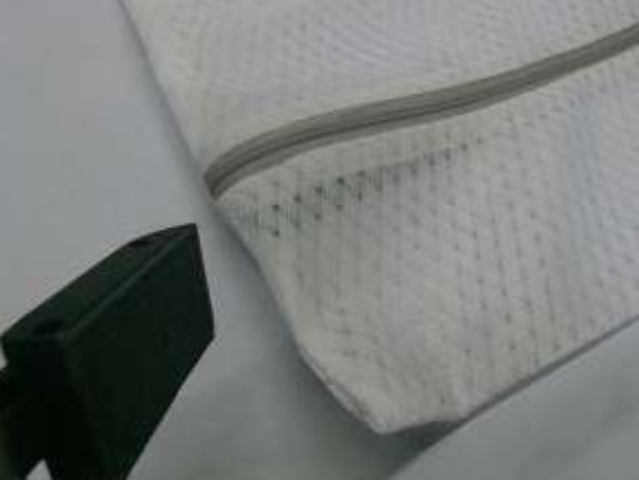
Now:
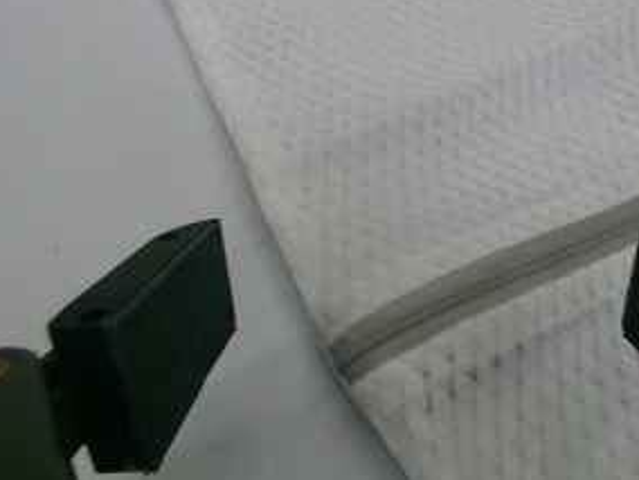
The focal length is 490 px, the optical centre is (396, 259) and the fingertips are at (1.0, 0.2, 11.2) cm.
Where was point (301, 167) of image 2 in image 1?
[195, 50]
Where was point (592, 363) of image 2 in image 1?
[429, 194]
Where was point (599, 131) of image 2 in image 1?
[460, 34]
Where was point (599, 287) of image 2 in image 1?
[439, 139]
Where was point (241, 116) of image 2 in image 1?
[146, 11]
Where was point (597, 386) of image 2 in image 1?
[432, 210]
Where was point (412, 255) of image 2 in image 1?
[278, 107]
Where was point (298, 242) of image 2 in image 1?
[185, 100]
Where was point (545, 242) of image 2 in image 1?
[396, 103]
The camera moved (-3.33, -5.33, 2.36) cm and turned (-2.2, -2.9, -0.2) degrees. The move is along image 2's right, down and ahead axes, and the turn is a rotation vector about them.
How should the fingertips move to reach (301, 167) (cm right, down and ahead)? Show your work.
In image 1: (195, 50)
Lens distortion: small
Corrected for the turn = (195, 50) rotated by (2.2, 2.9, 0.2) degrees = (221, 31)
Disparity in y = 31 - 167 = -136 px
Pixels from centre = 31 - 259 = -228 px
Depth = (focal length · move down - pixels from centre · move ahead) / disparity = (490 · (-5.33) - (-228) · 2.36) / (-136) = (-2611.7 - (-538.08)) / (-136) = -2073.62 / (-136) = 15.2 cm
Right of the camera = (x - centre x) · depth / focal length = (301 - 396) · 15.2 / 490 = -2.9 cm
Down from the camera = (y - centre y) · depth / focal length = (167 - 259) · 15.2 / 490 = -2.9 cm
From the fingertips = (right, down, depth) - fingertips = (-2.9, -2.9, 15.2) - (1.0, 0.2, 11.2) = (-3.9, -3.1, 4.0) cm
Between the fingers? no
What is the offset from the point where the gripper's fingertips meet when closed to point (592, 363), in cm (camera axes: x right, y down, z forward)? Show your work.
In image 1: (429, 194)
Lens distortion: small
Corrected for the turn = (429, 194) rotated by (2.2, 2.9, 0.2) degrees = (455, 175)
Disparity in y = 175 - 363 = -188 px
Pixels from centre = 175 - 259 = -84 px
Depth = (focal length · move down - pixels from centre · move ahead) / disparity = (490 · (-5.33) - (-84) · 2.36) / (-188) = (-2611.7 - (-198.24)) / (-188) = -2413.46 / (-188) = 12.8 cm
Right of the camera = (x - centre x) · depth / focal length = (592 - 396) · 12.8 / 490 = 5.1 cm
Down from the camera = (y - centre y) · depth / focal length = (363 - 259) · 12.8 / 490 = 2.7 cm
From the fingertips = (right, down, depth) - fingertips = (5.1, 2.7, 12.8) - (1.0, 0.2, 11.2) = (4.1, 2.5, 1.6) cm
Between the fingers? no
